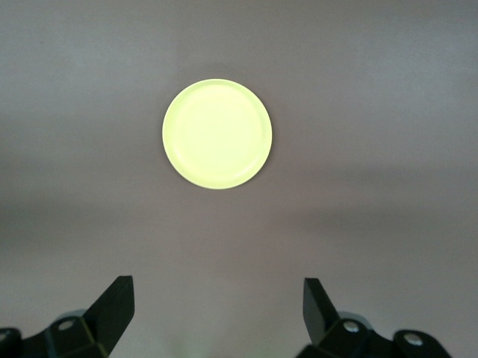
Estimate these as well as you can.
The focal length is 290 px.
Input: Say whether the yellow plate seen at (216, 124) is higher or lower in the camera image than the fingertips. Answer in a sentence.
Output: The yellow plate seen at (216, 124) is higher in the camera image.
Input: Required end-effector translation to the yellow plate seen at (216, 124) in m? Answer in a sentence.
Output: Measured from the fingertips in the gripper frame, the yellow plate seen at (216, 124) lies 0.026 m to the left, 0.114 m up and 0.338 m forward.
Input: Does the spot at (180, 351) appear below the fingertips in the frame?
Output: Yes.
